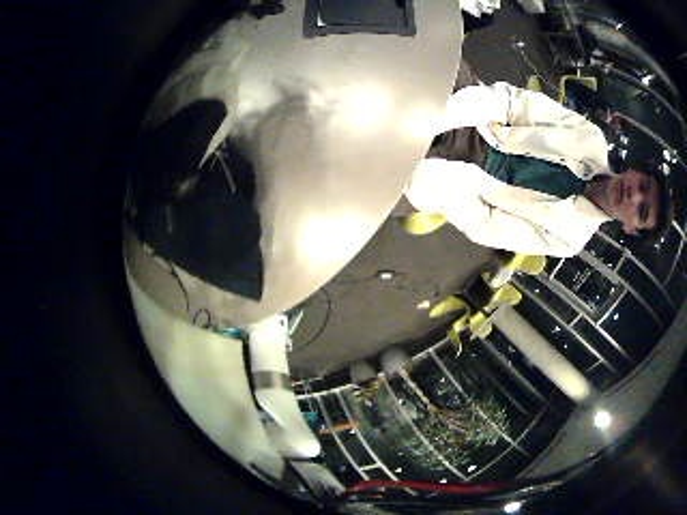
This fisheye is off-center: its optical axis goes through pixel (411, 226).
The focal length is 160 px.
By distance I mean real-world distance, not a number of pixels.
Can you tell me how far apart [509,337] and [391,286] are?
2984 millimetres

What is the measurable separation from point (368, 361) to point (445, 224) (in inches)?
110.81

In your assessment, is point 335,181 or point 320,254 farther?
point 320,254

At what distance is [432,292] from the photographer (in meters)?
2.081

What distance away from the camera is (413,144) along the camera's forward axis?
20.6 centimetres

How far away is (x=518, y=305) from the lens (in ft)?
10.844

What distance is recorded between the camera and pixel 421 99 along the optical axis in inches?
7.02

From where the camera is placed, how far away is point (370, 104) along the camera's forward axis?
15.3 centimetres

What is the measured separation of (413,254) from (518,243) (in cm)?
113.2

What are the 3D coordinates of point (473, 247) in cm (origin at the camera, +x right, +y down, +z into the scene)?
(81.7, 28.1, 206.4)

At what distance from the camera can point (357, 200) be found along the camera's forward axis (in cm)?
20.4

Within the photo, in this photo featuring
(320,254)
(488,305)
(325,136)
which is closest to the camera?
(325,136)

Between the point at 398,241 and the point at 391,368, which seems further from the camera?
the point at 391,368

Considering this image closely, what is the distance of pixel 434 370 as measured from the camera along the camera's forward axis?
2.850 meters

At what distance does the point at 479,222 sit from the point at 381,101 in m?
0.406

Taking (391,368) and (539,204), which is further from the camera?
(391,368)

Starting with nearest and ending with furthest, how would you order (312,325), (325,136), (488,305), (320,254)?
1. (325,136)
2. (320,254)
3. (312,325)
4. (488,305)

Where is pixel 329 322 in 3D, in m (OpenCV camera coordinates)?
(-0.841, 0.979, 1.374)

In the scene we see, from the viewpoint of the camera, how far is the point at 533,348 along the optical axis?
2125mm

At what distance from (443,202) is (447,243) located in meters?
1.318

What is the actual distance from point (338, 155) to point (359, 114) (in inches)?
2.08

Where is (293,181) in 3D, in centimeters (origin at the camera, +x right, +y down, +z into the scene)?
(-13.3, -5.1, 15.0)

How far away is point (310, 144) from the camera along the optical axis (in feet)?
0.470
